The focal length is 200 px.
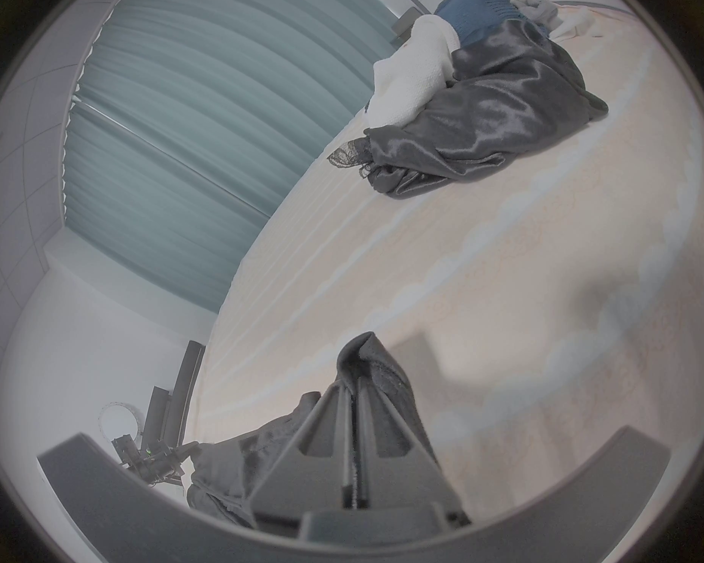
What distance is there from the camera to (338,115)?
3.444 ft

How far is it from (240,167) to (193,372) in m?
2.15

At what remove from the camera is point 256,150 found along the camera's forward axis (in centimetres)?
111.6

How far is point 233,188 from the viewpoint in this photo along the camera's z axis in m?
1.26

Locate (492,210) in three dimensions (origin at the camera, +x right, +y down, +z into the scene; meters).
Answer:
(0.089, -0.045, 0.104)

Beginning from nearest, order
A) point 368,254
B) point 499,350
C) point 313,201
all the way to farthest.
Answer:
point 499,350 → point 368,254 → point 313,201

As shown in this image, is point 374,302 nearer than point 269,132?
Yes

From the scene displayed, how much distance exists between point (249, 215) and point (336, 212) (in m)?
1.47

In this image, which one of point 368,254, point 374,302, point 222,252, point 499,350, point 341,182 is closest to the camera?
point 499,350

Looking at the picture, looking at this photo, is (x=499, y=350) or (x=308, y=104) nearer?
(x=499, y=350)

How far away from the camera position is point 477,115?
3.89 inches

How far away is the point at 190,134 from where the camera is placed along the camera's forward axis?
90.1 cm

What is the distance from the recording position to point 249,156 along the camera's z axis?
113.0 centimetres

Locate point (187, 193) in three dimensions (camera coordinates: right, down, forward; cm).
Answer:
(-130.6, -69.5, 119.1)

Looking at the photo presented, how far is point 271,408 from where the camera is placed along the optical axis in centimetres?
18.6

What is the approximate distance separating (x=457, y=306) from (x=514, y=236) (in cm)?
5.1

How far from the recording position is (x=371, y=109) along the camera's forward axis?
0.592 feet

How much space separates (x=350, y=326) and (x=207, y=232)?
1884mm

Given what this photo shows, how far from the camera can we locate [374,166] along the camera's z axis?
20.1cm

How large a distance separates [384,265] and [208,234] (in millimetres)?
1899

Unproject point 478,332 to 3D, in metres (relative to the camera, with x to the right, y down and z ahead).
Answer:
(0.062, 0.025, 0.085)

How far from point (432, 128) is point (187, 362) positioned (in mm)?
2704

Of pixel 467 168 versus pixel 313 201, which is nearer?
pixel 467 168
